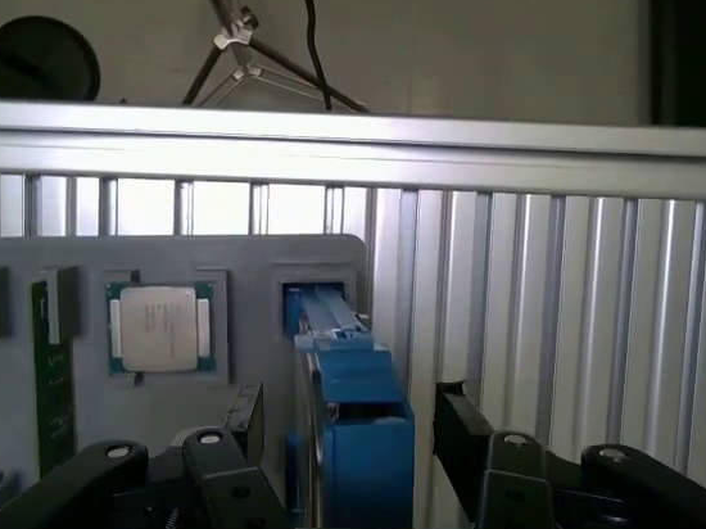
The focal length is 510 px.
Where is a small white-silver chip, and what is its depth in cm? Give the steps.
Pixel: (159, 316)
Opposite edges: (158, 286), (158, 371)
Size in pixels = 371 - 286 = 85 px
Actual size ≈ 4.2 cm
Distance = focal length · actual size / size in pixels = 510 · 4.2 / 85 = 25.2 cm
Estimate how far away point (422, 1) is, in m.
1.074
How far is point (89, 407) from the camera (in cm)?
26.2
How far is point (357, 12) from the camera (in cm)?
106.9
